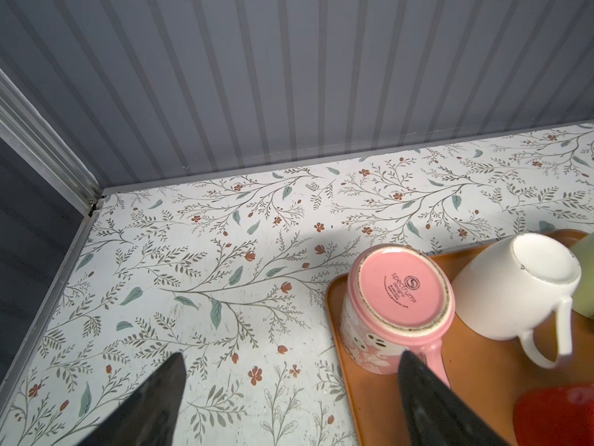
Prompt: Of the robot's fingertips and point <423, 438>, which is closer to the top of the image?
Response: the robot's fingertips

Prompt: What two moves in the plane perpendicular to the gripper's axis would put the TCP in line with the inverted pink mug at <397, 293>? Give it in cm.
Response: right by 8.9 / down by 5.5

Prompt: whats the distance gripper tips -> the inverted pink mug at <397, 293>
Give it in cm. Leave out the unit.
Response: 14.4

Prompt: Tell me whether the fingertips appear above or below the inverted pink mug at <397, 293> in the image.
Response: below

